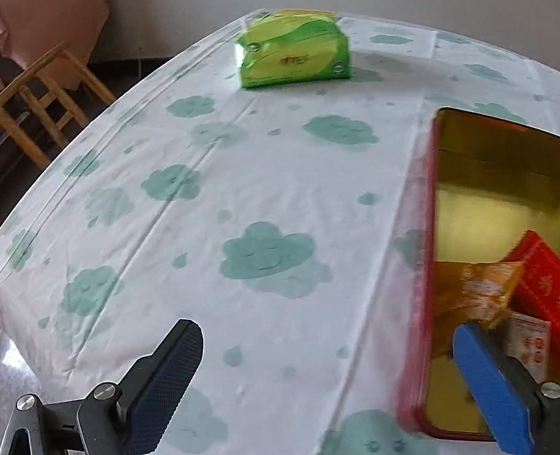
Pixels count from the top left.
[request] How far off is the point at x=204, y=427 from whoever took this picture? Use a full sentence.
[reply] The point at x=204, y=427 lies at roughly 6.3 in from the camera.
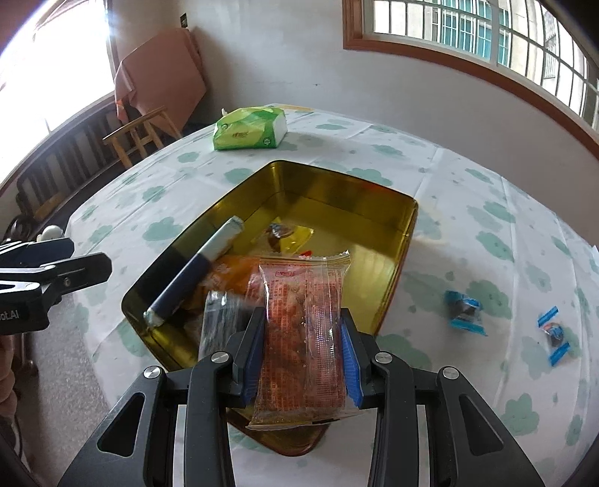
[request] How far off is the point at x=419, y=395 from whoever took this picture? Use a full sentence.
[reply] The point at x=419, y=395 lies at roughly 2.5 in from the camera.
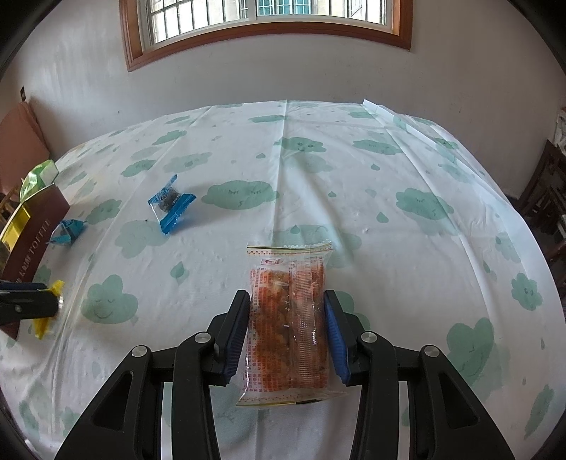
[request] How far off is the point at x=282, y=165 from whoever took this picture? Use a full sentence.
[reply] The point at x=282, y=165 lies at roughly 9.0 in from the camera.
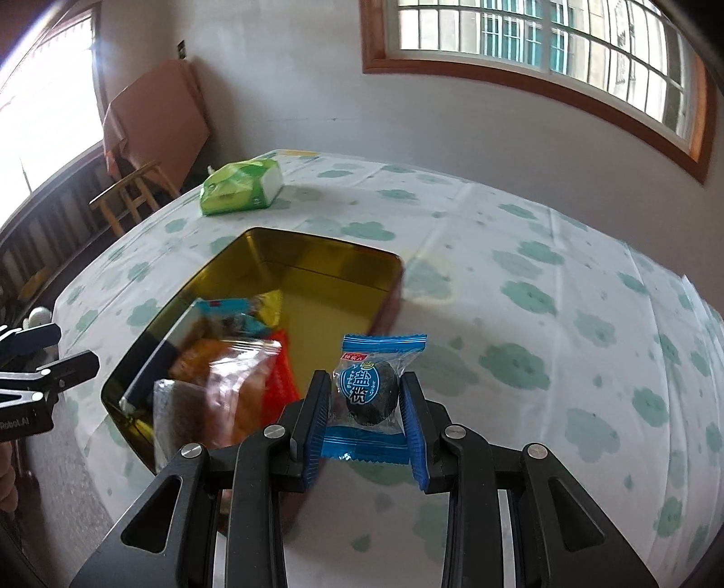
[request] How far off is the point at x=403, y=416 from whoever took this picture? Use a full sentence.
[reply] The point at x=403, y=416 lies at roughly 4.1 in from the camera.
